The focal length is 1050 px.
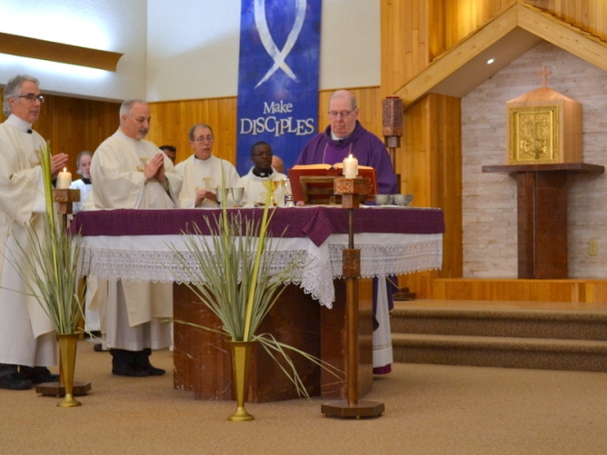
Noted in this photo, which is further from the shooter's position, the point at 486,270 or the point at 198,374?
the point at 486,270

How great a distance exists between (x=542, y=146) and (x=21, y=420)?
598 centimetres

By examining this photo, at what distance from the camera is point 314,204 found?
553cm

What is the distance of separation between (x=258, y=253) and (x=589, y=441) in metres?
1.72

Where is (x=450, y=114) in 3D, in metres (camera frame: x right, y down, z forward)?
(1.45, -1.12, 10.40)

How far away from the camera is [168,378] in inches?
268

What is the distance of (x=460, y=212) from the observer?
1049 centimetres

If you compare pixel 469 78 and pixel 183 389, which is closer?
pixel 183 389

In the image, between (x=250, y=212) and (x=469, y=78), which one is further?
(x=469, y=78)

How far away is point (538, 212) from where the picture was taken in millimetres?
9593

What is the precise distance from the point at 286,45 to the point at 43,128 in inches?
124

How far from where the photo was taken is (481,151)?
413 inches

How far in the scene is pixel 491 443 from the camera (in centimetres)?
447

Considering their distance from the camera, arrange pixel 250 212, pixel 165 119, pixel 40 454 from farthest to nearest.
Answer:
pixel 165 119, pixel 250 212, pixel 40 454

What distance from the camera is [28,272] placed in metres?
6.23

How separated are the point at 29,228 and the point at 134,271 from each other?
31.1 inches

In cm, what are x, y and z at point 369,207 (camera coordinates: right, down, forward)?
(35, -10, 551)

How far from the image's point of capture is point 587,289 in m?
9.11

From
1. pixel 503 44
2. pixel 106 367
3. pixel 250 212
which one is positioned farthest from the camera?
pixel 503 44

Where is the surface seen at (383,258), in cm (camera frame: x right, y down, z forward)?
(42, 16, 555)

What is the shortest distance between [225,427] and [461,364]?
10.6 feet

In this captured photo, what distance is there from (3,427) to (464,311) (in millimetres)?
4198

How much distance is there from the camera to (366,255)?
5.44 m
